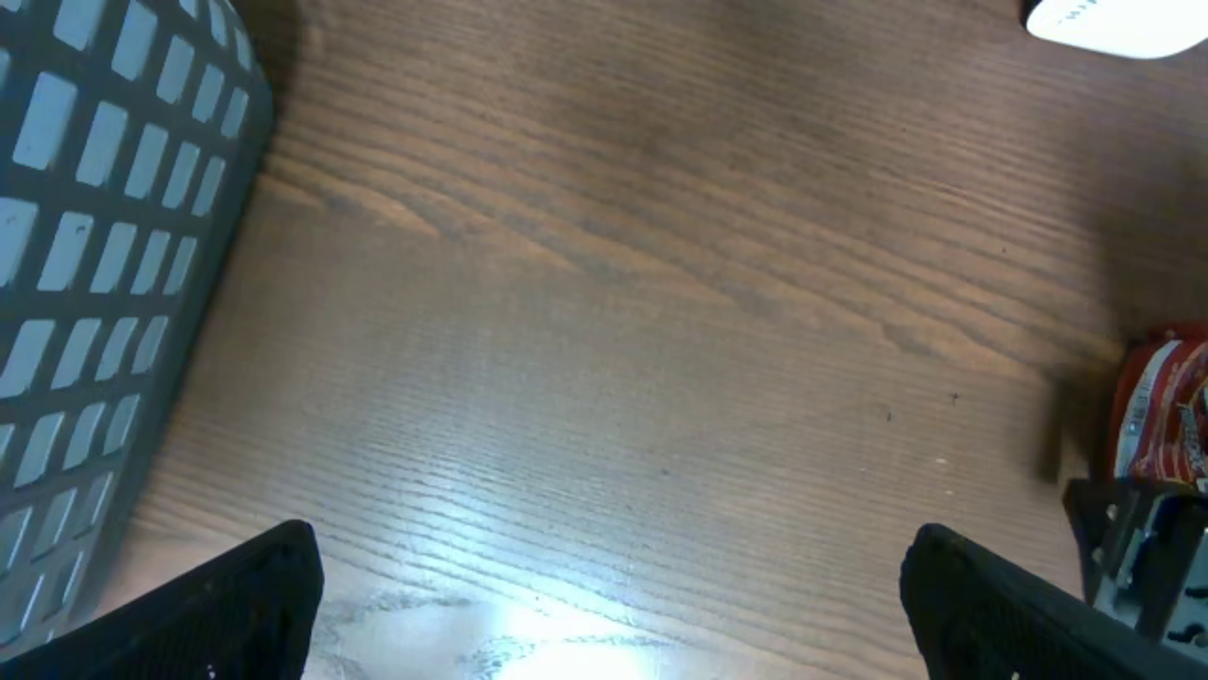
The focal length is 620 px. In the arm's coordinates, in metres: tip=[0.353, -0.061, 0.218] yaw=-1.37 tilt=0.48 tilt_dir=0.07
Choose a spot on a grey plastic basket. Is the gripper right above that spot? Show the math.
Grey plastic basket: at (136, 106)
Going straight down, the gripper lands at: (575, 412)
Gap right in the picture: about -0.151 m
Gap up in the picture: about 0.111 m
Picture right, in the arm's axes = (cos(yaw), sin(yaw)) = (cos(-1.37), sin(-1.37)) = (0.199, -0.980)
Picture up, in the arm's axes = (-sin(yaw), cos(yaw)) = (0.980, 0.199)
Move = gap right * picture right + gap up * picture up = -0.151 * (0.199, -0.980) + 0.111 * (0.980, 0.199) = (0.079, 0.170) m
Target = tip + move = (0.353, -0.061) + (0.079, 0.170) = (0.432, 0.109) m
Length of the move = sqrt(0.079^2 + 0.170^2) = 0.187 m
Lined up (within 0.02 m)? 0.187 >= 0.02, so no
